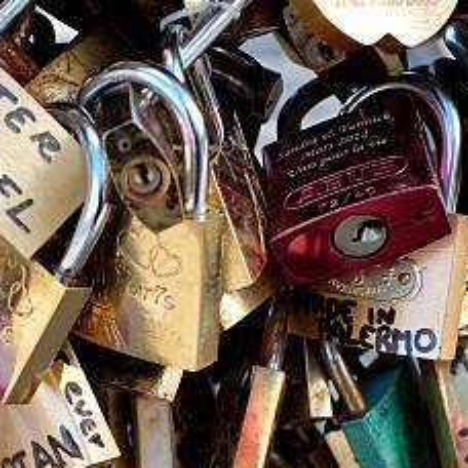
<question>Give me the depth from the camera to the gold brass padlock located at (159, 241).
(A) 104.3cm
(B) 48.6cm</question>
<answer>B</answer>
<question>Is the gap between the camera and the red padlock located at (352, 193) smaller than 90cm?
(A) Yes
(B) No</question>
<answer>A</answer>
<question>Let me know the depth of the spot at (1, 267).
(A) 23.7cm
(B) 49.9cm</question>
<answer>B</answer>
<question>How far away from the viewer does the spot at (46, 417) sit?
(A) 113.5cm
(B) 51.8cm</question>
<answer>B</answer>
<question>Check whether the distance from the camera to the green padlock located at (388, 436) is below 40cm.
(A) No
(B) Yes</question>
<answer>A</answer>
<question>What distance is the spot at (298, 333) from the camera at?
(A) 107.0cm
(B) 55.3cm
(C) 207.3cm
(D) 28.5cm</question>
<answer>B</answer>
